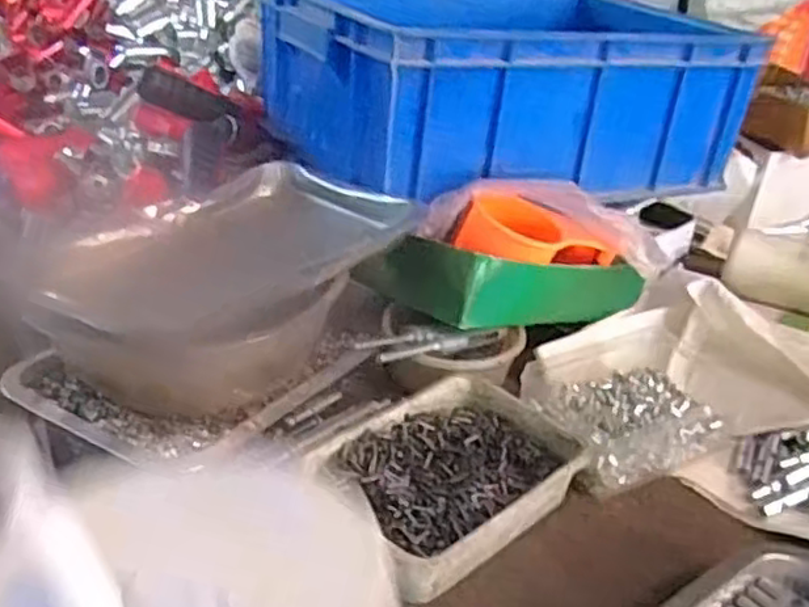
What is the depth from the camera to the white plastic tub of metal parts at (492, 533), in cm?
53.4
